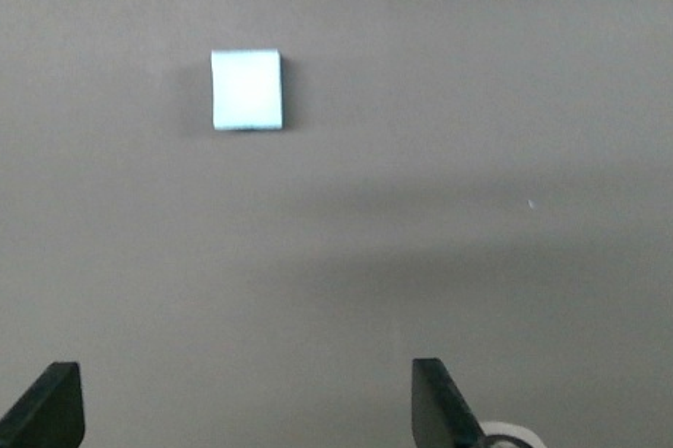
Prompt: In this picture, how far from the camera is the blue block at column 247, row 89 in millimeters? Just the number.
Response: 483

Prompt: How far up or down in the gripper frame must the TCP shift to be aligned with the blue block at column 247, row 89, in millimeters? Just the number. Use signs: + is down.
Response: -113

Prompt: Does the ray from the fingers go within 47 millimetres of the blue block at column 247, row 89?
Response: No

